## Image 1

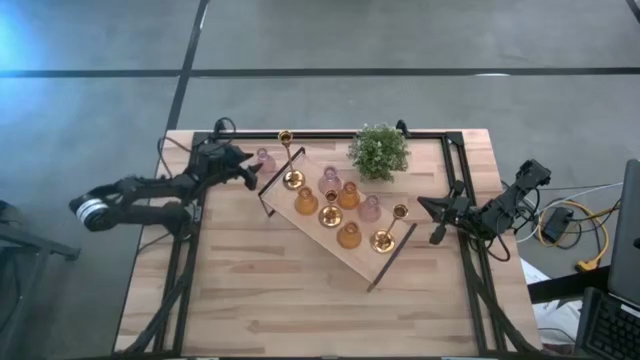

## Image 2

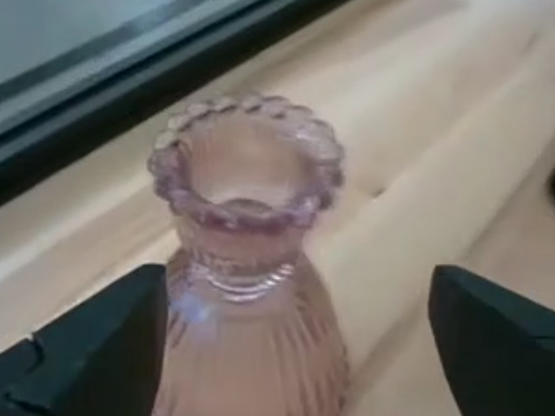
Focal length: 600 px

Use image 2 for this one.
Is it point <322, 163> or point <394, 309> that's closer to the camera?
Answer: Point <322, 163> sits closer.
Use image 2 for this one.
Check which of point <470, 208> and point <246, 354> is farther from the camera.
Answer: I think point <470, 208>.
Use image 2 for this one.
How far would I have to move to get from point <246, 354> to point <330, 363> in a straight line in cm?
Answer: Around 2.8 centimetres.
